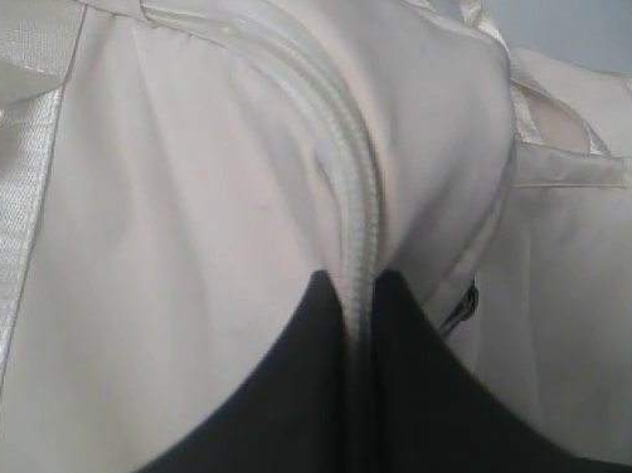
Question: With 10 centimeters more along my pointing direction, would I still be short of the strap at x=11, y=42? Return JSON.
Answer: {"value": true}

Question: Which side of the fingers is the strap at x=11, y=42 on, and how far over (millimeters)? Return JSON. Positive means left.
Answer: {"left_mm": 130}

